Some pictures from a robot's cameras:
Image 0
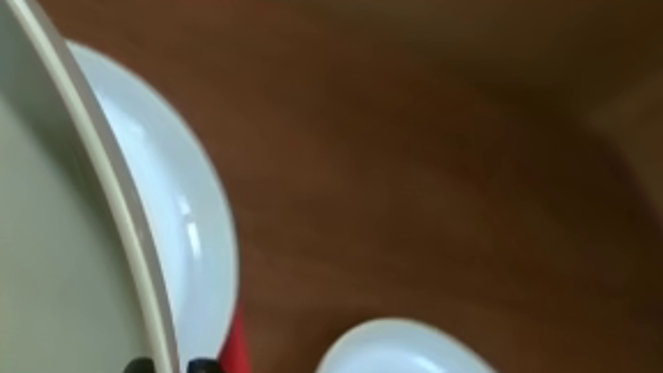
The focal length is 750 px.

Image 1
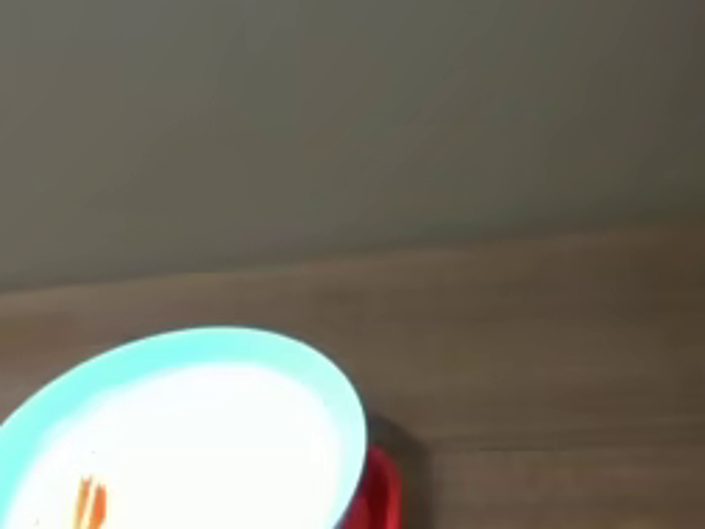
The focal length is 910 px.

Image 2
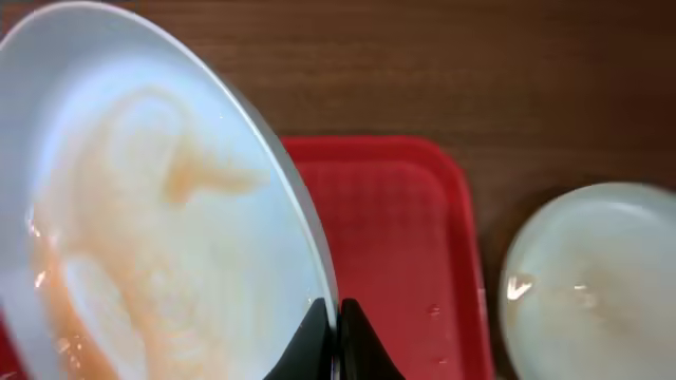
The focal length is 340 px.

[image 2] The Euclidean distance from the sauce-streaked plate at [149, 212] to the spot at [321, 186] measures 6 inches.
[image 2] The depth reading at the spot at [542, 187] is 11 inches.
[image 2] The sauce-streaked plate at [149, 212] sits 5 inches from the camera.
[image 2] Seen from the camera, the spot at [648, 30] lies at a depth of 13 inches.
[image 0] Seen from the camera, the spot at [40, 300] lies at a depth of 4 inches.
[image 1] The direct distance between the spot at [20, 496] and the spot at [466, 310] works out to 11 inches.
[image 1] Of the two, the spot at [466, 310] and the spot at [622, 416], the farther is the spot at [466, 310].
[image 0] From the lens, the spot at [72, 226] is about 4 inches away.
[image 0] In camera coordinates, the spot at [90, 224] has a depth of 4 inches.
